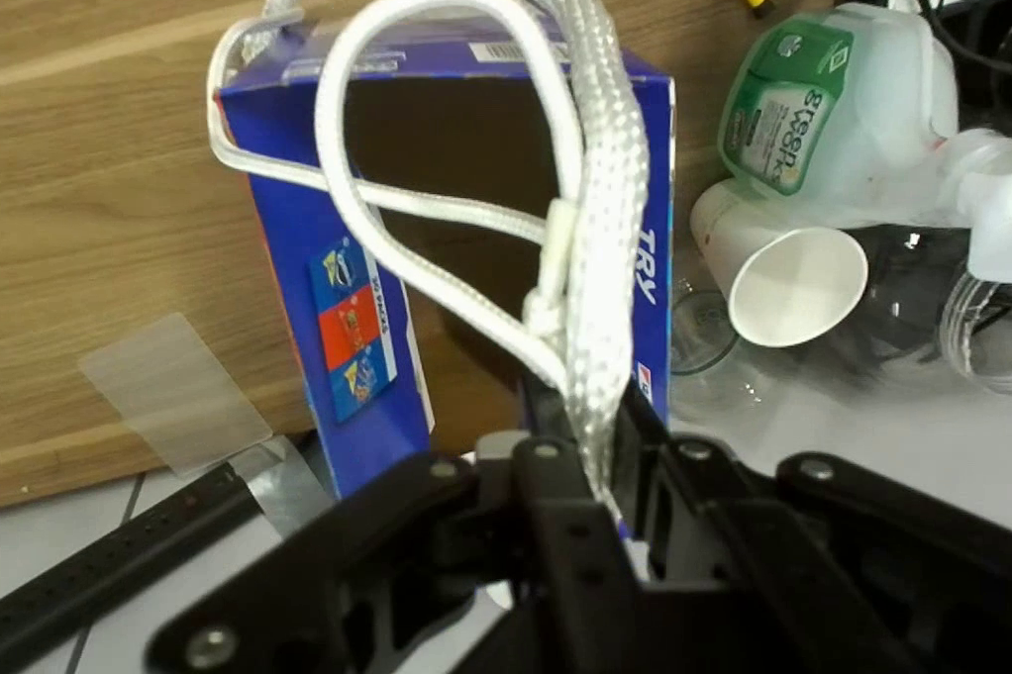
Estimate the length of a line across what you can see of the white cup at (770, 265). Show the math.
True span ≈ 8.0 cm
Opposite edges: (738, 333), (792, 220)
Span in pixels = √((792 − 738)² + (333 − 220)²) = 125 px
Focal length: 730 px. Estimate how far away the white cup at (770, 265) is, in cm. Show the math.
Depth = focal length × true span ÷ span in pixels = 730 × 8.0 ÷ 125 = 46.7 cm
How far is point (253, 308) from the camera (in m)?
0.55
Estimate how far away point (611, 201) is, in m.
0.16
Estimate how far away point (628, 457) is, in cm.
15.0
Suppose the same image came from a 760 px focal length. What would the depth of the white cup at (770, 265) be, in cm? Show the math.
Depth = focal length × true span ÷ span in pixels = 760 × 8.0 ÷ 125 = 48.6 cm
